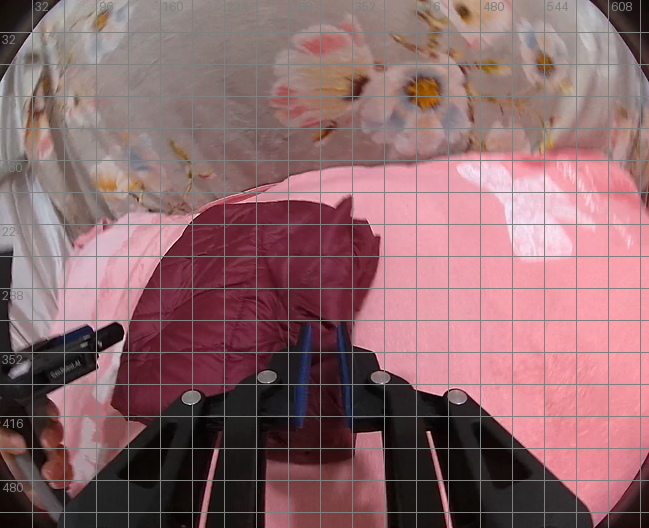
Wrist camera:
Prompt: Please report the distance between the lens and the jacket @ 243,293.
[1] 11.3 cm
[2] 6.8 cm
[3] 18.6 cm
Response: [3] 18.6 cm

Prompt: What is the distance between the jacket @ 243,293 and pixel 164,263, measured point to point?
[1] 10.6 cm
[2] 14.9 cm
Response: [2] 14.9 cm

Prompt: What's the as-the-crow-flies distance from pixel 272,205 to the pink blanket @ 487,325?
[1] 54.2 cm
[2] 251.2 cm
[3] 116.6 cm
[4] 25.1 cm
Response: [4] 25.1 cm

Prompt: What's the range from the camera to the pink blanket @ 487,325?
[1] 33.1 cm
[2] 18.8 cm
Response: [2] 18.8 cm

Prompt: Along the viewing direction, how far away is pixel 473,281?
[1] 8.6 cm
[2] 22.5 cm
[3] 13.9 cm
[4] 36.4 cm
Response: [2] 22.5 cm

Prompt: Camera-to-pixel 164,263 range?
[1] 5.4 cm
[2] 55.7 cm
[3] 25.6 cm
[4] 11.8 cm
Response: [3] 25.6 cm

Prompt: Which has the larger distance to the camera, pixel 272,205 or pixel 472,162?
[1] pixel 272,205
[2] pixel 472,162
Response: [2] pixel 472,162

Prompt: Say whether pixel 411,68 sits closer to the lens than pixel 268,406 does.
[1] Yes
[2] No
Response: [2] No

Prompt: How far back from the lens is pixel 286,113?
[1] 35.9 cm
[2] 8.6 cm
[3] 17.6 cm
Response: [1] 35.9 cm

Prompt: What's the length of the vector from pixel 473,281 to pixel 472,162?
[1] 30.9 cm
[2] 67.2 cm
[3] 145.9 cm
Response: [1] 30.9 cm

